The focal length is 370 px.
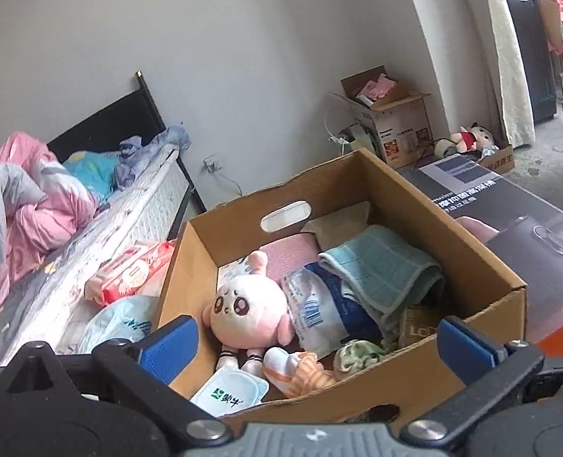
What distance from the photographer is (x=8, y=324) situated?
0.743m

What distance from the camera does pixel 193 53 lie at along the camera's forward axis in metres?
1.916

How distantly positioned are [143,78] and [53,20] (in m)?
0.777

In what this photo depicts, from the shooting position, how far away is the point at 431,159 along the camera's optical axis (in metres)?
1.747

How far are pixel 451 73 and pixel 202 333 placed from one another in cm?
158.3

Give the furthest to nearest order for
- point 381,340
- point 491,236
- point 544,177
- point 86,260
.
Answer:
point 544,177 → point 86,260 → point 491,236 → point 381,340

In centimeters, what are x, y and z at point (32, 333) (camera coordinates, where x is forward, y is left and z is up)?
(59.0, 48.5, -19.8)

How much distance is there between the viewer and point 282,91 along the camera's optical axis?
6.700 ft

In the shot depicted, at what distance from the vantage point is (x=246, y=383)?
0.304 m

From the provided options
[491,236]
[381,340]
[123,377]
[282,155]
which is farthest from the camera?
[282,155]

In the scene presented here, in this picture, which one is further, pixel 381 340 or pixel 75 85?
pixel 75 85

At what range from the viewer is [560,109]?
65.96 inches

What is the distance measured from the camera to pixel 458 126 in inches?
62.34

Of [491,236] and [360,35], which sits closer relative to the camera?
[491,236]

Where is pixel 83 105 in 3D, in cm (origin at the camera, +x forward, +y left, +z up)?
(196.8, 120.9, 73.6)

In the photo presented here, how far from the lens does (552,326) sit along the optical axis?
332 millimetres

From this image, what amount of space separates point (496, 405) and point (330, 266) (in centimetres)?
35.5

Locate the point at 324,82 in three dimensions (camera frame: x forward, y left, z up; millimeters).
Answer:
(2036, -236, 837)

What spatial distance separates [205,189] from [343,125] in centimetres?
91.4

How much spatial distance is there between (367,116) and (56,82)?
1.861m

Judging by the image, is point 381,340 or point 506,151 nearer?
point 381,340

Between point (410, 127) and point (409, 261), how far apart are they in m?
1.626

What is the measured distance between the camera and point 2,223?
0.980 meters
